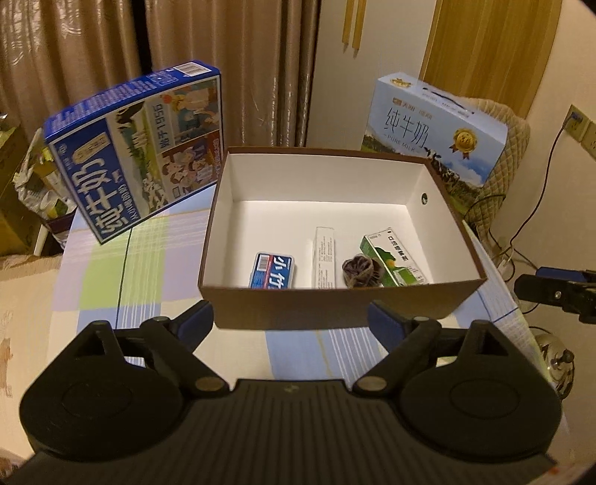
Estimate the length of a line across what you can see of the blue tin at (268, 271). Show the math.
Physical size ≈ 5.5 cm
Edges: (252, 270), (292, 274)
Apparent size = √((292 - 252)² + (274 - 270)²) = 40 px
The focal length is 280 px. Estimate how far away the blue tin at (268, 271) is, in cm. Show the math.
Distance from the camera = focal length × physical size / apparent size = 280 × 5.5 / 40 = 38.5 cm
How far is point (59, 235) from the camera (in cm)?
79.0
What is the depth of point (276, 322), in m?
0.331
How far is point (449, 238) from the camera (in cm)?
37.5
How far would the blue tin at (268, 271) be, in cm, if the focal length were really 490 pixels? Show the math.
Distance from the camera = focal length × physical size / apparent size = 490 × 5.5 / 40 = 67.4 cm
